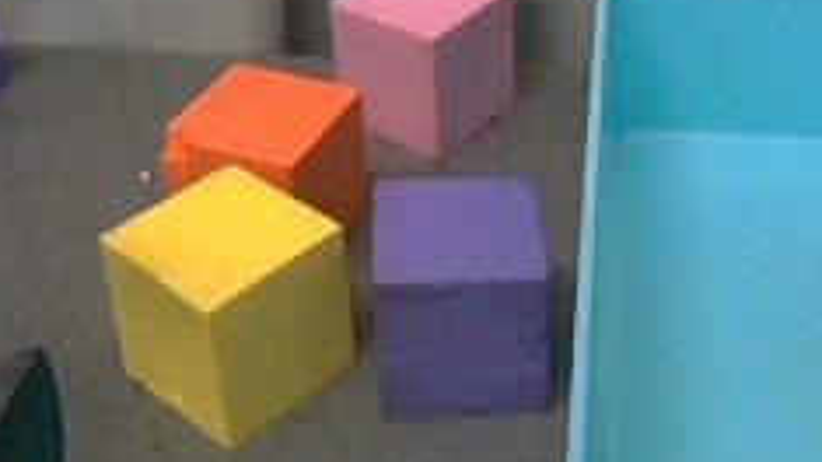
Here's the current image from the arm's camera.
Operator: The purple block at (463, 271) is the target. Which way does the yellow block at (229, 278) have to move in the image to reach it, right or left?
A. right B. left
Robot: A. right
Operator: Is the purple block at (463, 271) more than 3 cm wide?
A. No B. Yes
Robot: B. Yes
